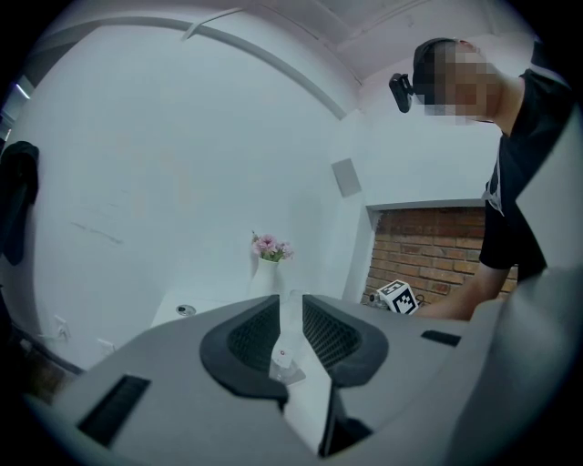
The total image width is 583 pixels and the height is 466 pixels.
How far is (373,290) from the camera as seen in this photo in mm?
730

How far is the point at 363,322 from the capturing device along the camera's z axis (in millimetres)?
61

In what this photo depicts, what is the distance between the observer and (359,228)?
74.5 cm

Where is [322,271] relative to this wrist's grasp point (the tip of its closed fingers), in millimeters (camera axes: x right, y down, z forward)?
(179, 185, 685)

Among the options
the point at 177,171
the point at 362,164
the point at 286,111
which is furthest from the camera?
the point at 362,164

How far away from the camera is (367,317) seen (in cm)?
6.7

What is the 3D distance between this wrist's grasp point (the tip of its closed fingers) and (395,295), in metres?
0.25

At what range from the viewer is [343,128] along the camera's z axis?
2.611 feet

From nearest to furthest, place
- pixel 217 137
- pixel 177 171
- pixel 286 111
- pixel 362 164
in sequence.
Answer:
pixel 177 171, pixel 217 137, pixel 286 111, pixel 362 164

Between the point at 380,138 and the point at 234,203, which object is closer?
the point at 234,203

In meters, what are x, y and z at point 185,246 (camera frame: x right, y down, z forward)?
(-0.388, 0.052, 0.428)

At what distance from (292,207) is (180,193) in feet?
1.57

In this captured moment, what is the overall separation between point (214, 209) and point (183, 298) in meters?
0.37

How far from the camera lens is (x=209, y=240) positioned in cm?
47.5

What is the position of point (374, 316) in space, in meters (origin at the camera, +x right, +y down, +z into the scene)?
(0.049, 0.050, 0.066)

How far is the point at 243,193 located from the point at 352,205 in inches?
24.67

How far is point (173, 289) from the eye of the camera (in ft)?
1.32

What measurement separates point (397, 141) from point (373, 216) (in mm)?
529

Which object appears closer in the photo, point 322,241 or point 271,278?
point 271,278

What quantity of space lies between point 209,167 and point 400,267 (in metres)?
1.04

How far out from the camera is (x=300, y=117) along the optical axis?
660 millimetres

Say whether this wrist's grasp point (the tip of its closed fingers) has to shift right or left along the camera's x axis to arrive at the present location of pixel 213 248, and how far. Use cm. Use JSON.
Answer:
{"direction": "left", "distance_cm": 30.6}

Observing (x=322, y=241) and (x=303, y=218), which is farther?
(x=322, y=241)

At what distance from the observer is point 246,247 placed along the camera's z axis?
0.55 metres

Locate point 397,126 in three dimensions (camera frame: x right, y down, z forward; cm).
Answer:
(72.9, -72.6, 66.5)

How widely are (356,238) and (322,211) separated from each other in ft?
0.81

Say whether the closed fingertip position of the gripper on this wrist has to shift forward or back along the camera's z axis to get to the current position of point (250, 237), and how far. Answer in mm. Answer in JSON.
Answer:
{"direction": "forward", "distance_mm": 448}
